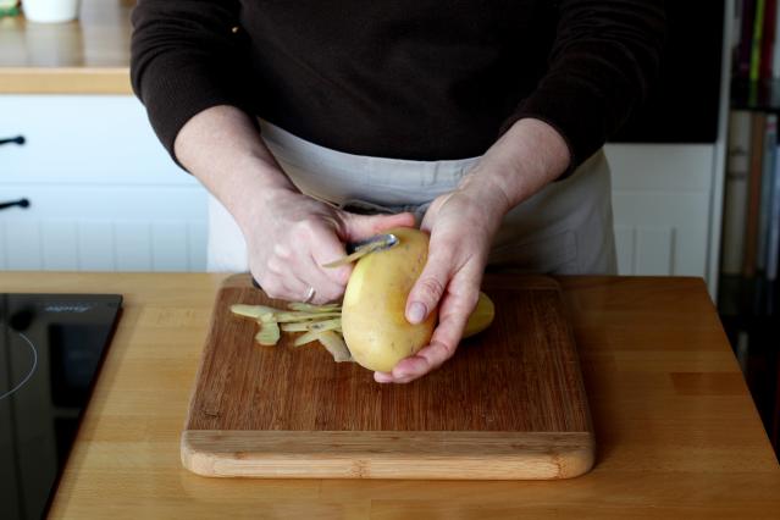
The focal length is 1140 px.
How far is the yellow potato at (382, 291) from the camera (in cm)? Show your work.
Edges: (388, 233), (388, 373)
Real size ≈ 11.4 cm
Apparent size = 373 - 233 = 140 px
Distance = focal length * real size / apparent size = 1140 * 11.4 / 140 = 92.8 cm
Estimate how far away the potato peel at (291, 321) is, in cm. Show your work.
Edges: (231, 312), (340, 315)
Real size ≈ 10.1 cm
Apparent size = sqrt((340 - 231)^2 + (315 - 312)^2) = 109 px
Distance = focal length * real size / apparent size = 1140 * 10.1 / 109 = 105.6 cm
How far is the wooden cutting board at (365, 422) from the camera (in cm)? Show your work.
Edges: (195, 378), (583, 378)
Real size ≈ 31.4 cm
Apparent size = 583 - 195 = 388 px
Distance = focal length * real size / apparent size = 1140 * 31.4 / 388 = 92.3 cm
